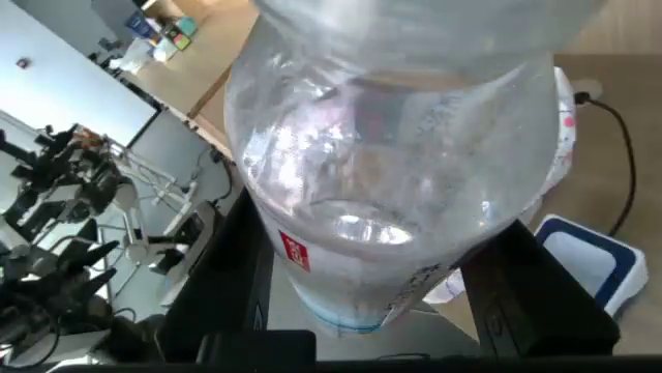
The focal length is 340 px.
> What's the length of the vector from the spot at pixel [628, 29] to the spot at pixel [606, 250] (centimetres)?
It comes to 33.5 centimetres.
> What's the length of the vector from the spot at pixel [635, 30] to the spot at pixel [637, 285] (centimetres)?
It comes to 35.2 centimetres.
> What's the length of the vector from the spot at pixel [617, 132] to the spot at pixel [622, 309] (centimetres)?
It comes to 24.3 centimetres.
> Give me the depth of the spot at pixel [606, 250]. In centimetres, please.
It's 33.7 centimetres away.
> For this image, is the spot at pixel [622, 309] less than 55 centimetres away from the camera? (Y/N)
Y
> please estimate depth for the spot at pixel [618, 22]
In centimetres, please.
Approximately 46.1 centimetres.
